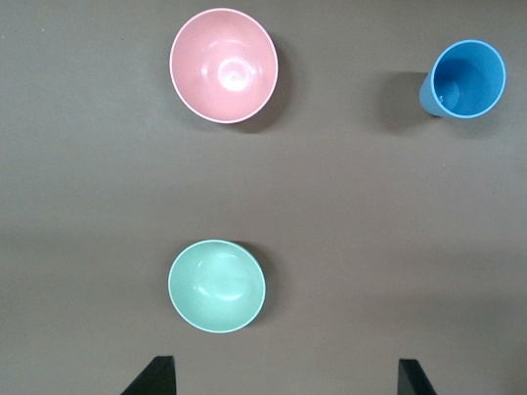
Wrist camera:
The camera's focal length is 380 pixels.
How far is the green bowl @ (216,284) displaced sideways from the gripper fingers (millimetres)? About 133 mm to the left, I think.
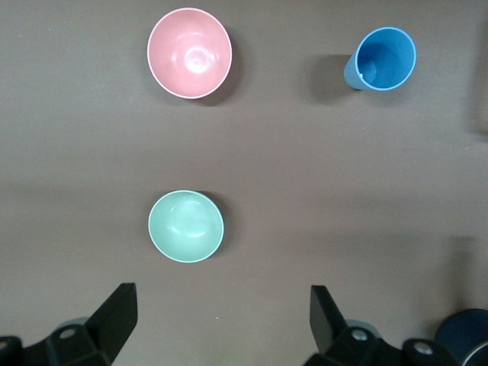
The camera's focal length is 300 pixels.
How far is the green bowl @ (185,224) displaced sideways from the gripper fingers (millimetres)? About 101 mm to the left, I think.
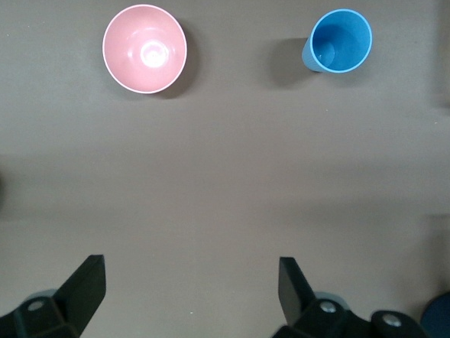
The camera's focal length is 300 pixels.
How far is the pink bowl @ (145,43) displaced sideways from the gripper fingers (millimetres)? About 104 mm to the left, I think.
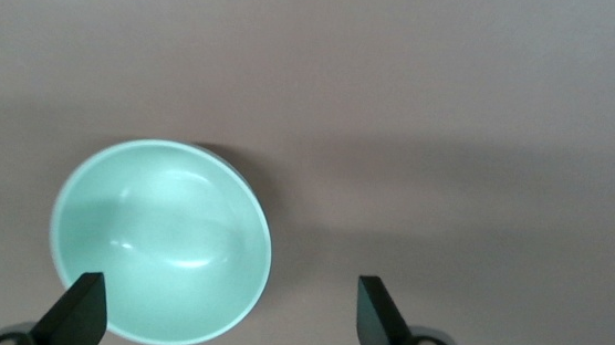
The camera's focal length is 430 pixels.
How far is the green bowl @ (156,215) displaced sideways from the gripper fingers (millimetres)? About 64 mm to the left, I think.
